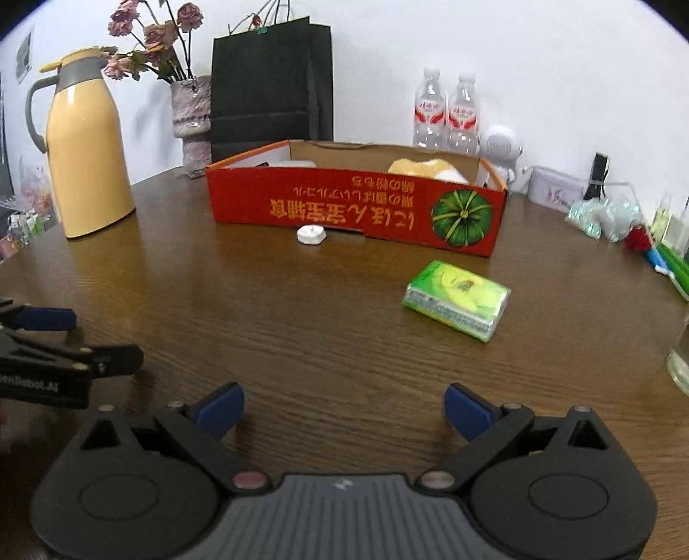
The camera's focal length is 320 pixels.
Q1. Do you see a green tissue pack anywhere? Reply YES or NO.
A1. YES

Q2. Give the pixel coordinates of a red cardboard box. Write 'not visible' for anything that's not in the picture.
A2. (358, 207)

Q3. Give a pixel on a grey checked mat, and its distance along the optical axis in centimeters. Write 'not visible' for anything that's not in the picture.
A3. not visible

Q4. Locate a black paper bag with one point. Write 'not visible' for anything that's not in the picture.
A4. (271, 82)

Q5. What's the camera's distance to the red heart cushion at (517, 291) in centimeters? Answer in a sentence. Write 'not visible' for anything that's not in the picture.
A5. not visible

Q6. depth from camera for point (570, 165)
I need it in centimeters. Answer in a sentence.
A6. That's 48.0 centimeters.

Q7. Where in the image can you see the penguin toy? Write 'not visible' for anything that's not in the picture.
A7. not visible

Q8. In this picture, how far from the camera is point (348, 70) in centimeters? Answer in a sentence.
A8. That's 52.7 centimeters.

